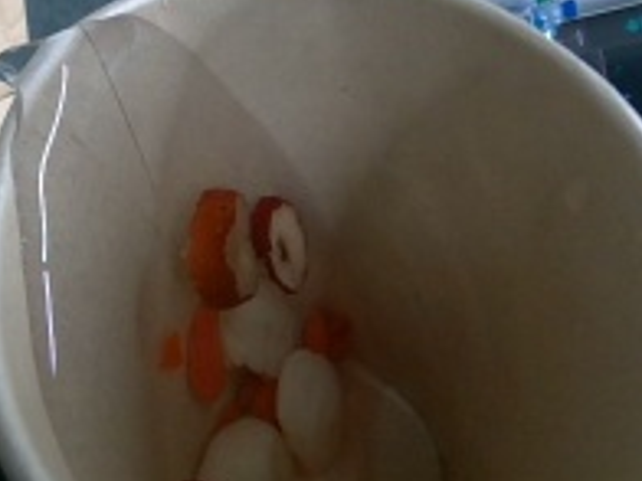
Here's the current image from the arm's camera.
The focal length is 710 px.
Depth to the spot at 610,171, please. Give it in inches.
3.6 in
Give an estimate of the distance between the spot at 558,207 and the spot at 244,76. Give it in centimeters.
4.8 cm
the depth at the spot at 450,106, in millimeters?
108 mm
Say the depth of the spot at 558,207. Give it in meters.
0.097 m
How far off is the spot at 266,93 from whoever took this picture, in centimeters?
11.2 cm
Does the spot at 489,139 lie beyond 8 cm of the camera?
Yes
